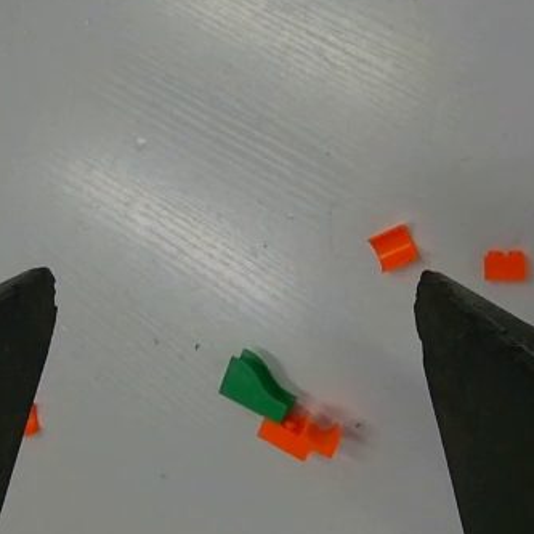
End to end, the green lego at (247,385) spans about 34 millimetres.
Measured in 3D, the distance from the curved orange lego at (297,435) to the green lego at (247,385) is 30 millimetres.
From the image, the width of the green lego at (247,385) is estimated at 19 millimetres.
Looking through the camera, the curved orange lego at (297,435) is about 273 millimetres away.
